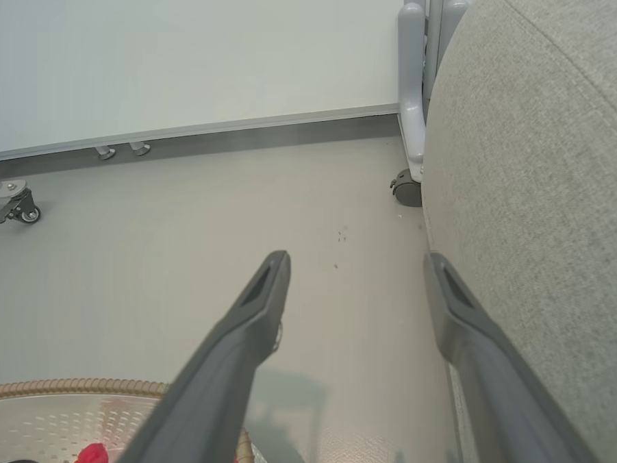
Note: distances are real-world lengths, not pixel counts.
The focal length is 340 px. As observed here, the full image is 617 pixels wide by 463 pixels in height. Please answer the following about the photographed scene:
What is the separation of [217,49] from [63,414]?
58.9 cm

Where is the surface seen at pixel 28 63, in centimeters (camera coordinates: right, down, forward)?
(-52.1, -31.3, 67.2)

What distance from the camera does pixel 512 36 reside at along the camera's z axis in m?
0.20

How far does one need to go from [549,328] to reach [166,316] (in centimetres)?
52.8

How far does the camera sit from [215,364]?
0.07 m

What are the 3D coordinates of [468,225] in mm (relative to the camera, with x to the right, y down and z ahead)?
(104, -4, 208)

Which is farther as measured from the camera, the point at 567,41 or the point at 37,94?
the point at 37,94

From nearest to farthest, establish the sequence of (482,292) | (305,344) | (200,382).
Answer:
(200,382)
(482,292)
(305,344)

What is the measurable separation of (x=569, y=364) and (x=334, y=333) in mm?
368

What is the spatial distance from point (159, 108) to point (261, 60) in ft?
0.79

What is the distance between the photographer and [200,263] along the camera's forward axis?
1.955 feet

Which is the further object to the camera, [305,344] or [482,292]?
[305,344]

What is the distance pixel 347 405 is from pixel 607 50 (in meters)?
0.40

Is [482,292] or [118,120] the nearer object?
[482,292]

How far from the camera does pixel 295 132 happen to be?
82.4 cm

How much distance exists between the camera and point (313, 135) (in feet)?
2.63

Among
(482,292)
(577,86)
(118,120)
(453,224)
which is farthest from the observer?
(118,120)

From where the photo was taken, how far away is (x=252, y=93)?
0.68m

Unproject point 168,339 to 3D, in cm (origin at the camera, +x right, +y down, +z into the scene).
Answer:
(-20.8, 16.0, 50.4)

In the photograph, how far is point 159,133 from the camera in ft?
2.52

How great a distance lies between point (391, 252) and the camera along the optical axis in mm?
534

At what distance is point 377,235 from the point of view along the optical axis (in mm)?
564

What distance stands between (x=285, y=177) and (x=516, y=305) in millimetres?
611
